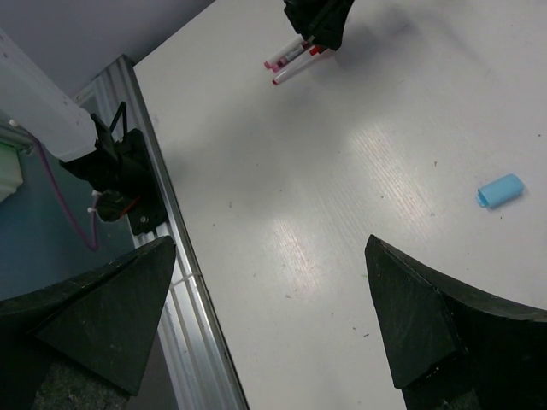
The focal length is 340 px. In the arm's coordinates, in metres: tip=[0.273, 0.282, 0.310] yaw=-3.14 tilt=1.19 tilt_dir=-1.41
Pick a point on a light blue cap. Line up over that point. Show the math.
Light blue cap: at (500, 190)
Where the gripper would land: (368, 280)
Offset right in the picture ≈ 0.152 m
Offset up in the picture ≈ 0.093 m
Picture right, in the arm's axes = (cos(yaw), sin(yaw)) = (cos(-3.14), sin(-3.14)) = (-1.000, -0.002)
Picture up, in the arm's axes = (-sin(yaw), cos(yaw)) = (0.002, -1.000)
Move = offset right × picture right + offset up × picture up = 0.152 × (-1.000, -0.002) + 0.093 × (0.002, -1.000) = (-0.152, -0.093) m
New position = tip + move = (0.273, 0.282) + (-0.152, -0.093) = (0.121, 0.189) m
Length of the move = √((-0.152)² + (-0.093)²) = 0.178 m
Lined up to begin with (within 0.02 m)? 0.178 ≥ 0.02, so no
